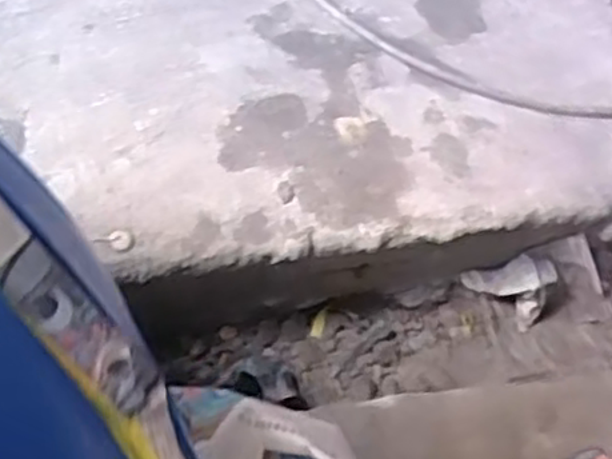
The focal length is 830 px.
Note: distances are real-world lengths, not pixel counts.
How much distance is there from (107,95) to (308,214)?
0.382m

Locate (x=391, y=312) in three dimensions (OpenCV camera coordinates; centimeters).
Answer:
(13.1, 12.6, 133.6)

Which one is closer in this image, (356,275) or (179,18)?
(356,275)

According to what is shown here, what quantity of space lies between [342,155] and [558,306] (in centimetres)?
41.4

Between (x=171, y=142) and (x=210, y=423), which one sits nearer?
(x=210, y=423)

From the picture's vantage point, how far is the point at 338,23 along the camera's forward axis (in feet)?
4.669

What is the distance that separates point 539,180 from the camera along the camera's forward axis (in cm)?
126.4

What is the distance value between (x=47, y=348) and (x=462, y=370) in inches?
38.45

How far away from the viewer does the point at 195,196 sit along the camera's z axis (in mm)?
1197

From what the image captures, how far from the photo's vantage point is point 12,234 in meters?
0.417

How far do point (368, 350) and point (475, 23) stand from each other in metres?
0.640

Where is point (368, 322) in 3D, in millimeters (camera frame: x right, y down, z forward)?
(95, 140, 1327)

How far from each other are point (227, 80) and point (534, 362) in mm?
644

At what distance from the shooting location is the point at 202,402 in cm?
80.4

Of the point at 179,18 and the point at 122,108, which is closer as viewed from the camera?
the point at 122,108

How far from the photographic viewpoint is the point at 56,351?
413 mm

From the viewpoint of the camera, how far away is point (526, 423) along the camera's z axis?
40.87 inches

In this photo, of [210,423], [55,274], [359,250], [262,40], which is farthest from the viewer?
[262,40]

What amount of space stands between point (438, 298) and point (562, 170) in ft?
0.899

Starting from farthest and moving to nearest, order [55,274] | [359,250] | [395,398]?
[359,250]
[395,398]
[55,274]

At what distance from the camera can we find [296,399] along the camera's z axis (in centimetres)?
122.9

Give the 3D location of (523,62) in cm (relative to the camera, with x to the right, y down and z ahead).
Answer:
(36.5, -28.4, 140.4)

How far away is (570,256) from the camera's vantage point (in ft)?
4.315
